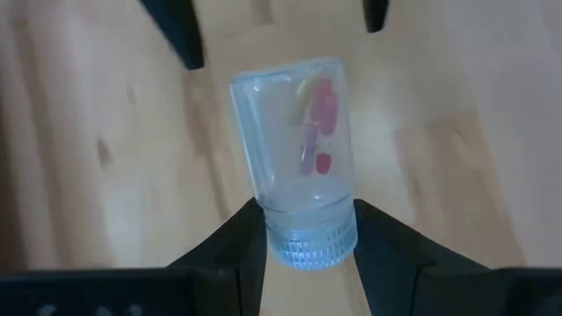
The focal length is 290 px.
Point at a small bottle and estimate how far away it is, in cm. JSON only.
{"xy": [290, 99], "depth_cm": 7.6}
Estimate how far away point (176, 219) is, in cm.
17.0
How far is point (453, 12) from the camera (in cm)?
14.9
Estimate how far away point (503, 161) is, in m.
0.142
